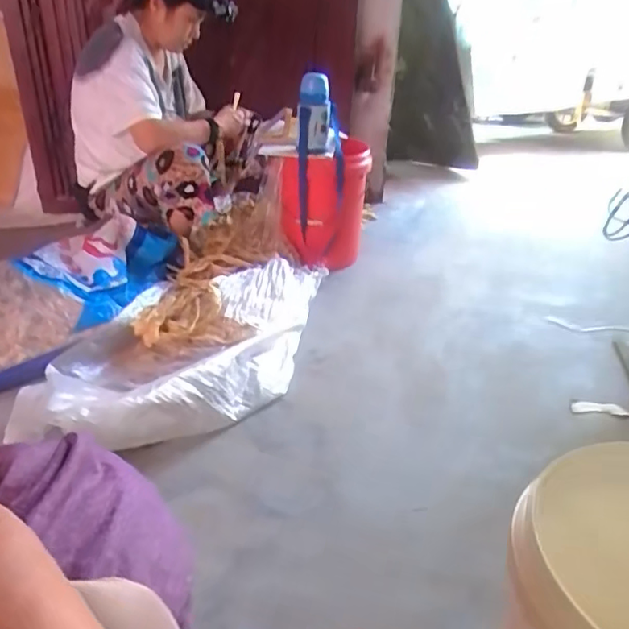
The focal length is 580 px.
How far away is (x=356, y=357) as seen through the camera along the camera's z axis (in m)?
1.26

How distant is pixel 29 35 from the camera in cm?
169.7

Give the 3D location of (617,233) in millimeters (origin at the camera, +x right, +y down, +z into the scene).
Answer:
(616, -165, 1190)

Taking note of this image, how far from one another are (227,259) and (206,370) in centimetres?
50.5

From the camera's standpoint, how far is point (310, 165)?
159.6cm

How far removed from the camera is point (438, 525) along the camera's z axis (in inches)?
35.64

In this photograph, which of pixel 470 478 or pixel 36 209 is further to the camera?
pixel 36 209

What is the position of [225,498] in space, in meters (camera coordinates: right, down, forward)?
(-0.142, 0.296, 0.925)

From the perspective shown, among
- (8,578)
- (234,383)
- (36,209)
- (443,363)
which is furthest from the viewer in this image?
(36,209)

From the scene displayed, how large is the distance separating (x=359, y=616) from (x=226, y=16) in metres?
1.38

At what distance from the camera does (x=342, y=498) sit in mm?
942

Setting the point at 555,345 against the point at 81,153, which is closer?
the point at 555,345

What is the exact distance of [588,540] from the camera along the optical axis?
0.62 metres

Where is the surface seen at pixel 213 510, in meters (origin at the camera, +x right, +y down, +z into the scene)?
(-0.158, 0.307, 0.903)

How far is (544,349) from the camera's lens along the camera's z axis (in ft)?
4.48

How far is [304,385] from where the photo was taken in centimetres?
118.5

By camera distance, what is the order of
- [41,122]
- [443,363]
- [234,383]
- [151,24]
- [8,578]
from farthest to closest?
[41,122] > [151,24] > [443,363] > [234,383] > [8,578]

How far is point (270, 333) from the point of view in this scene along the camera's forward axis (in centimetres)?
122.6

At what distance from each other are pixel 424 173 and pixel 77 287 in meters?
1.82

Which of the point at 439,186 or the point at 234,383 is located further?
the point at 439,186

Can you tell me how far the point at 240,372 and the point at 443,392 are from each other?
1.395 feet

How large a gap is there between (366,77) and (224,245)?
0.81 m

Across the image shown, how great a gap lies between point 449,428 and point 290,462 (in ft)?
1.06
